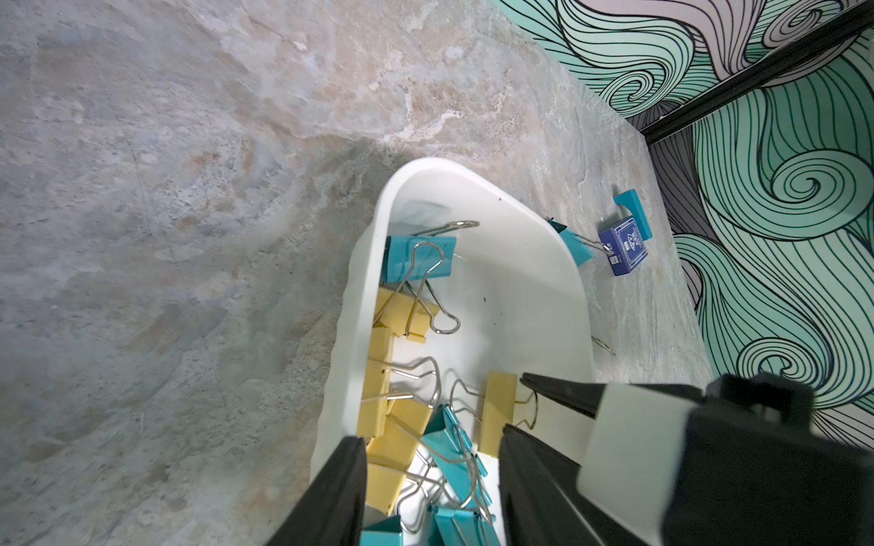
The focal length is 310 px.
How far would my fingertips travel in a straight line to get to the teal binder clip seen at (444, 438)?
9.6 cm
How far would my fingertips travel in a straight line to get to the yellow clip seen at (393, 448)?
7.5 cm
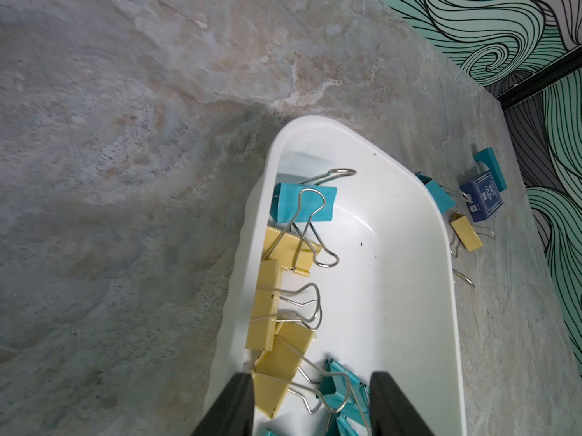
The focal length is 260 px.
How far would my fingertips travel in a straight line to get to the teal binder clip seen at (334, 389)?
9.7 cm
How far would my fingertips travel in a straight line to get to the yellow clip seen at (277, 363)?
7.2 cm
